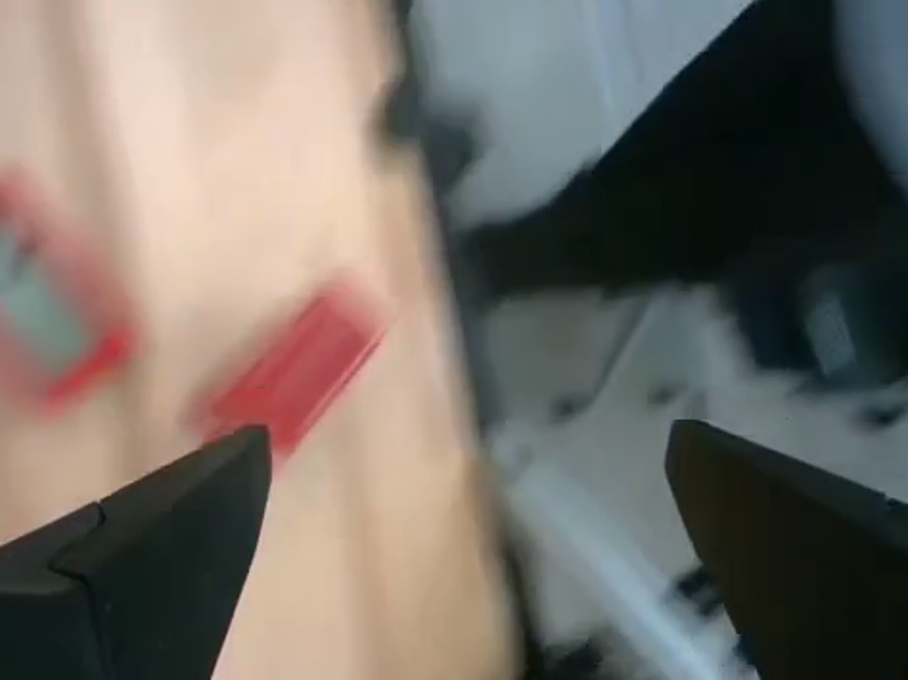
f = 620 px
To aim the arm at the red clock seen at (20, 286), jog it 12.8 cm to the left and 0.9 cm up.
